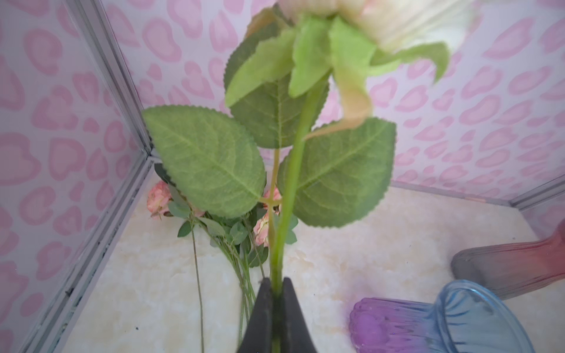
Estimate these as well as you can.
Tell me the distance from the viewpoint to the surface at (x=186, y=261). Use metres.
Its depth is about 0.397 m.
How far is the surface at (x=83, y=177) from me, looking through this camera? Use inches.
That's 15.7 in.
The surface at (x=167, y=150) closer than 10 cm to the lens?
Yep.
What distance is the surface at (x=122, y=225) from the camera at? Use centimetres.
Roughly 42.5 cm from the viewpoint.
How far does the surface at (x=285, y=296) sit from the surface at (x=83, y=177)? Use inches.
I get 20.0 in.
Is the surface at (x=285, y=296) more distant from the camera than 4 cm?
Yep.
